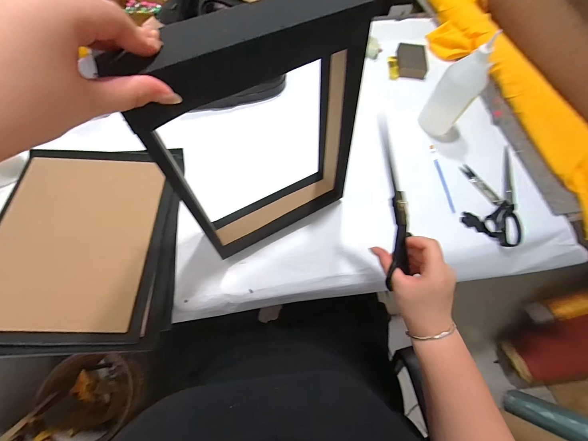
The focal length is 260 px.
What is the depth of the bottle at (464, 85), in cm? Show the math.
Edges: (500, 32), (422, 130)
Real size across the view ≈ 25.1 cm
Apparent size = √((500 − 422)² + (130 − 32)²) = 125 px
Distance = focal length × real size / apparent size = 260 × 25.1 / 125 = 52.2 cm
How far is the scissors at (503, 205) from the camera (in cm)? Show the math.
Edges: (505, 147), (520, 244)
Real size across the view ≈ 20.0 cm
Apparent size = √((520 − 505)² + (244 − 147)²) = 98 px
Distance = focal length × real size / apparent size = 260 × 20.0 / 98 = 53.1 cm
